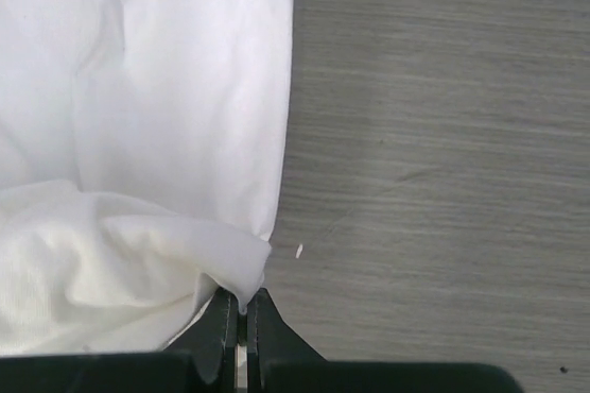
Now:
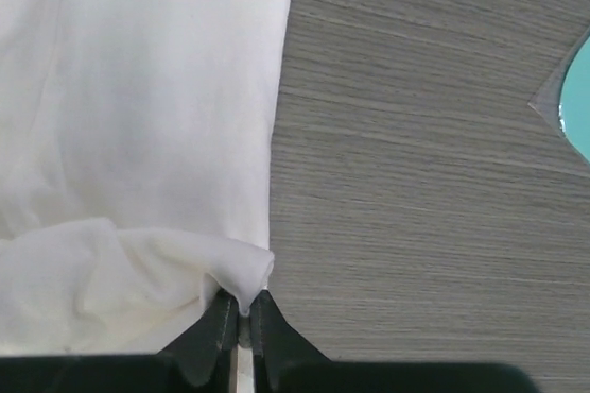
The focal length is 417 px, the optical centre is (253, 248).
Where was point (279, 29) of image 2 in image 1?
out of view
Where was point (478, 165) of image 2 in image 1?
out of view
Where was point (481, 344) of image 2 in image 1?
[549, 141]
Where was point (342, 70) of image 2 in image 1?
out of view
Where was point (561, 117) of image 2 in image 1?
out of view
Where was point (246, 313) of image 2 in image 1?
moved
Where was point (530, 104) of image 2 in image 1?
out of view
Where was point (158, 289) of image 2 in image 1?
moved
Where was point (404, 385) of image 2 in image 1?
on the gripper
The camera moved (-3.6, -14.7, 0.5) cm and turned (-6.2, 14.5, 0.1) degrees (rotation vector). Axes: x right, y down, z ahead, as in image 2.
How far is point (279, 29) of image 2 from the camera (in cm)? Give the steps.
In image 1: out of view, so can't triangulate
Depth by eye ≈ 16.8 cm
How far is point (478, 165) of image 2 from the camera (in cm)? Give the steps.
In image 1: out of view, so can't triangulate
Depth by eye ≈ 21.4 cm
